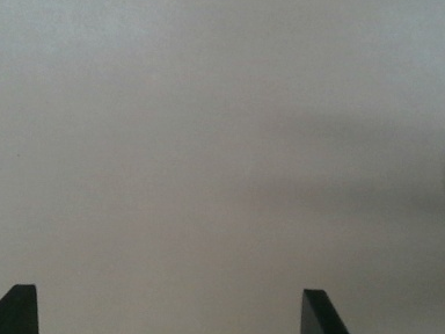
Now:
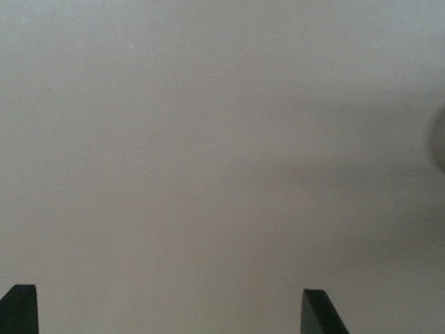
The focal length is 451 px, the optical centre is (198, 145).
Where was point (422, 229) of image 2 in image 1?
[440, 265]
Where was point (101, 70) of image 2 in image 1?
[124, 98]
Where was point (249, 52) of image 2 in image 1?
[270, 85]
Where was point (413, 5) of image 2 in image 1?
[432, 42]
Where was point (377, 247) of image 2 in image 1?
[394, 282]
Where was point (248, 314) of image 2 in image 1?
out of view
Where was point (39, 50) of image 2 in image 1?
[65, 78]
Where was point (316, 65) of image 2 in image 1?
[336, 99]
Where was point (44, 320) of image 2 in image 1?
out of view
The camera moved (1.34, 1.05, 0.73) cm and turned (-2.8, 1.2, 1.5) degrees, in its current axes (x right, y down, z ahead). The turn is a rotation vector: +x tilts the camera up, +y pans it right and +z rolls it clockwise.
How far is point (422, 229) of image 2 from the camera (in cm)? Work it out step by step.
In image 1: (440, 265)
Lens distortion: small
Corrected for the turn = (440, 265) rotated by (2.8, -1.2, -1.5) degrees = (428, 234)
Parallax in x = 428 - 422 = 6 px, too small to triangulate
Depth by eye ≈ 64.4 cm
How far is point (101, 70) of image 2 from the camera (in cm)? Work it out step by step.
In image 1: (124, 98)
Lens distortion: small
Corrected for the turn = (124, 98) rotated by (2.8, -1.2, -1.5) degrees = (112, 77)
Parallax in x = 112 - 101 = 11 px
Pixels from centre = 112 - 198 = -86 px
Depth = (focal length · move right - pixels from centre · move ahead) / parallax = (451 · 1.34 - (-86) · 0.73) / 11 = (604.34 - (-62.78)) / 11 = 667.12 / 11 = 60.6 cm
